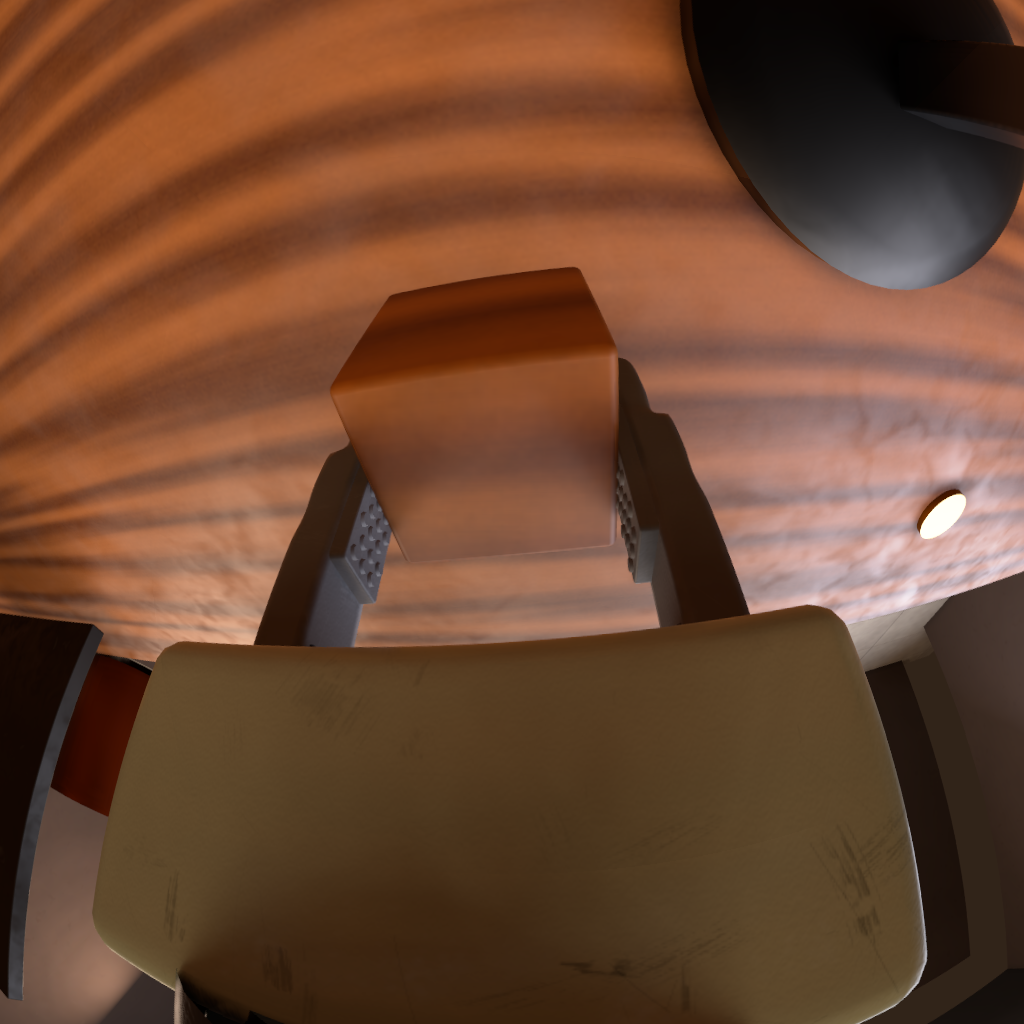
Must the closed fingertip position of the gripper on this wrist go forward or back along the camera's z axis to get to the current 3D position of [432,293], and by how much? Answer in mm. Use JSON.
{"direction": "back", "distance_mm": 28}

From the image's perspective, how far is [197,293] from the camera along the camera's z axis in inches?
6.10

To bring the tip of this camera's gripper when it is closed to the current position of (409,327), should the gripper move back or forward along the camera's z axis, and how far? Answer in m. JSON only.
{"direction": "back", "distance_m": 0.043}

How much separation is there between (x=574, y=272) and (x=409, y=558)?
0.078m

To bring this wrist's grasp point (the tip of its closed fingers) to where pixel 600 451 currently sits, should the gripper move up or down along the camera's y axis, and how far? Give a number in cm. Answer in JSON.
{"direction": "down", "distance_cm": 2.8}

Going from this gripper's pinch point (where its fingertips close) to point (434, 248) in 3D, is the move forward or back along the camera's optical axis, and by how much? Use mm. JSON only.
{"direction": "forward", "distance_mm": 23}

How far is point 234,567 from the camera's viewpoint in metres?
0.295

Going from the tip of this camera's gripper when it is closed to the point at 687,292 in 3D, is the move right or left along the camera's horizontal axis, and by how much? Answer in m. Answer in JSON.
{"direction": "right", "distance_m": 0.074}

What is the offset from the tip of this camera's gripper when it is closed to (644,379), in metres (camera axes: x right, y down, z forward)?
(0.062, -0.020, 0.064)

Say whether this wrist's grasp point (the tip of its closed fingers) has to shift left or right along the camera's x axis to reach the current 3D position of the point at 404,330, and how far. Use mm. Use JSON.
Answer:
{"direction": "left", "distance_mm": 18}

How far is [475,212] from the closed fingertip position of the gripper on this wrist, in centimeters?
7.2

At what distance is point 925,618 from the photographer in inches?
93.33

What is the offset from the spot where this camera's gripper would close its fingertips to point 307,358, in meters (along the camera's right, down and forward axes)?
(-0.088, -0.030, 0.055)

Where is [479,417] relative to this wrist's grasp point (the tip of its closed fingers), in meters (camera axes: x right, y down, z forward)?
(-0.002, 0.023, -0.051)

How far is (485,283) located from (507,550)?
0.063 m

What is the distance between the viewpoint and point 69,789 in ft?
1.418

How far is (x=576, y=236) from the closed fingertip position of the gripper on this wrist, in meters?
0.072

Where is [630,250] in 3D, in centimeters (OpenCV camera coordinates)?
(4.5, -10.0, 15.2)

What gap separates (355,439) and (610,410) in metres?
0.046

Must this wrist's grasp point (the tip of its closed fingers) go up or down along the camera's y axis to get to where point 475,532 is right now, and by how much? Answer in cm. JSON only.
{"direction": "down", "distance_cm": 4.3}
